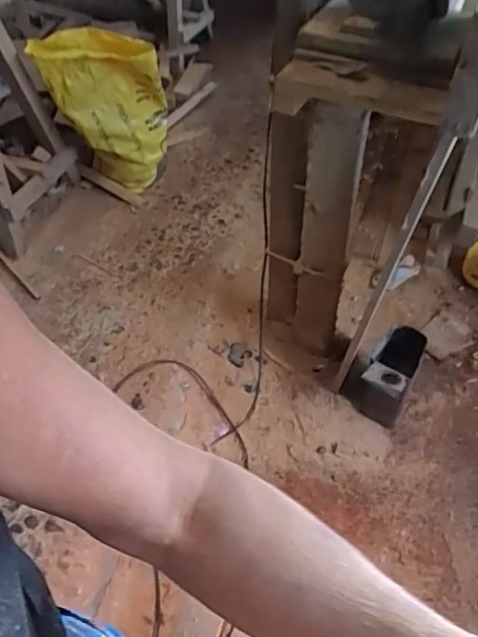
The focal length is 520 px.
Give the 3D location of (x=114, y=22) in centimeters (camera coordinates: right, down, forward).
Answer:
(-53.0, -125.8, 217.6)

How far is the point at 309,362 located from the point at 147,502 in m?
1.262

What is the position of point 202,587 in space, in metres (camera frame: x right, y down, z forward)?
(-0.022, 0.166, 0.331)

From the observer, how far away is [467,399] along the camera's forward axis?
152.9 centimetres

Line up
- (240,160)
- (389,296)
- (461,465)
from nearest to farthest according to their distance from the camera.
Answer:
(461,465)
(389,296)
(240,160)

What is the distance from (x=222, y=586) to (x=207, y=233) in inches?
57.67

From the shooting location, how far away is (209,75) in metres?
2.205

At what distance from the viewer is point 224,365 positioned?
1.496 metres

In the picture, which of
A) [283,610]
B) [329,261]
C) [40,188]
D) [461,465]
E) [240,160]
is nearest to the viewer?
[283,610]

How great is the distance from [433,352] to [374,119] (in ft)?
3.729

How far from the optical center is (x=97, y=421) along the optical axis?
0.285 m

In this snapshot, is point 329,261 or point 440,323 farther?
point 440,323

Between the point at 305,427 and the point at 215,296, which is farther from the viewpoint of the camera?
the point at 215,296

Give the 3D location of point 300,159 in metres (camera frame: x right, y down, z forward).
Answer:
(0.128, -0.331, 1.067)

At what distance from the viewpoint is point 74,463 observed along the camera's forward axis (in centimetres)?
26.0

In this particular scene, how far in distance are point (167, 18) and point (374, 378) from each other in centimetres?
171.3

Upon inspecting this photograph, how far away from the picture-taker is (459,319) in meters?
1.698

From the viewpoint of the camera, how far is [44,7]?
7.757 ft

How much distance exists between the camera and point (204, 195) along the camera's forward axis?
6.003ft

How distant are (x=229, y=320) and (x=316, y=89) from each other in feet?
2.963

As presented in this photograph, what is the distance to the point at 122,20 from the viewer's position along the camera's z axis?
2.204 meters

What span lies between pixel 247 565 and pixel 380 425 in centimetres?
120.8

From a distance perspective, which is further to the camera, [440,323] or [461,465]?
[440,323]
